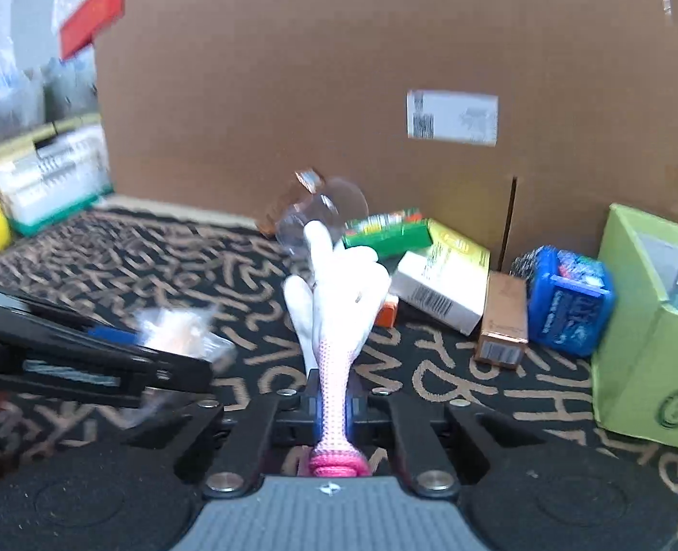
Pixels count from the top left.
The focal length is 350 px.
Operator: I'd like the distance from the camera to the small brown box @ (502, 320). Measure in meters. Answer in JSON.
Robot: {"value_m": 0.21}
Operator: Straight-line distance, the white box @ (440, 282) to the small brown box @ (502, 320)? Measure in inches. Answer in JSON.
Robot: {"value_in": 2}
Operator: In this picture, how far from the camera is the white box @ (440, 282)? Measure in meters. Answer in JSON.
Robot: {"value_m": 0.24}
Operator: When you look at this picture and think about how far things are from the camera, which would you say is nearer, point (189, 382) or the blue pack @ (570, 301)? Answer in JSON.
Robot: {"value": "point (189, 382)"}
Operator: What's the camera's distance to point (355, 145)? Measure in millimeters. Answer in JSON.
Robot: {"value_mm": 330}
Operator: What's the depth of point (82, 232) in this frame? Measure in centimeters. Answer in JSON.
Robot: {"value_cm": 41}
